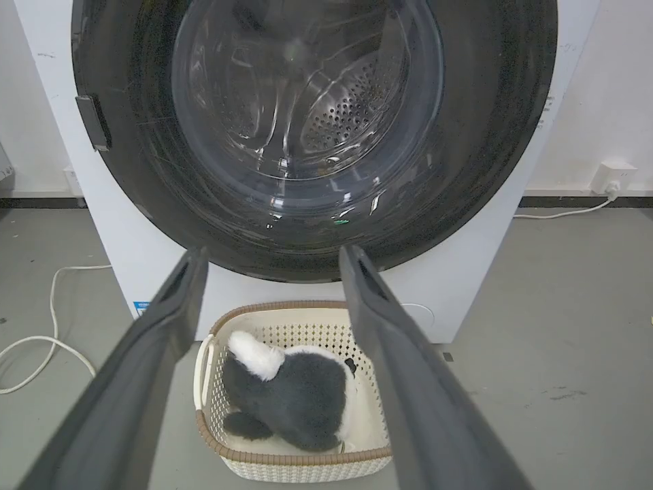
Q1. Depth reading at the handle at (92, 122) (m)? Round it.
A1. 0.32

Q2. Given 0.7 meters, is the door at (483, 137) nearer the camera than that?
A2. Yes

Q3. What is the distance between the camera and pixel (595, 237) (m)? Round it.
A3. 1.04

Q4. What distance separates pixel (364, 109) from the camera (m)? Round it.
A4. 0.43

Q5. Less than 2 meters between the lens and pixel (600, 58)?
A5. Yes

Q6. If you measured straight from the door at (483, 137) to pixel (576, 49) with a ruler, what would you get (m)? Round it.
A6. 0.13

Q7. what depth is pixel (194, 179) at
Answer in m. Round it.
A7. 0.41

